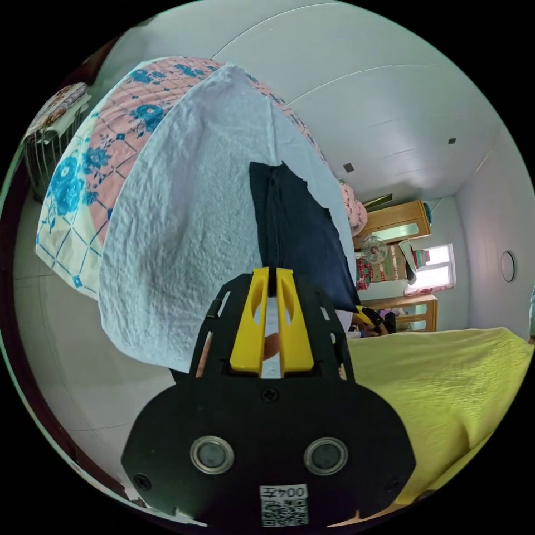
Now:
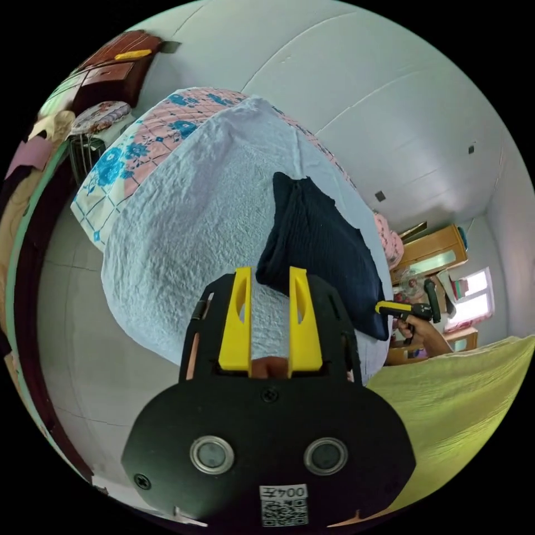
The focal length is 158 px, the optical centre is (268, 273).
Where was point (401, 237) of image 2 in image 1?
[365, 206]
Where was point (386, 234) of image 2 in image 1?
[351, 204]
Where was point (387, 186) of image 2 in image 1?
[356, 160]
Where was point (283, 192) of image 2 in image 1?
[261, 189]
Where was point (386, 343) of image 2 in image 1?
[350, 311]
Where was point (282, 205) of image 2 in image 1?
[262, 205]
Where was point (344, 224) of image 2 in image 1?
[315, 207]
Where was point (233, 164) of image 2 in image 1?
[207, 159]
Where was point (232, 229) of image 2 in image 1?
[216, 242]
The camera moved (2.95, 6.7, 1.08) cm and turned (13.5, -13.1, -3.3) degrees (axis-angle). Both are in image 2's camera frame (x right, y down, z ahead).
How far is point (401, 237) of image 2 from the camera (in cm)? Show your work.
Match in image 1: (365, 206)
Lens distortion: too large to triangulate
Depth: about 223.9 cm
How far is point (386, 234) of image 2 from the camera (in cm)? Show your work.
Match in image 1: (351, 204)
Lens distortion: too large to triangulate
Depth: about 143.5 cm
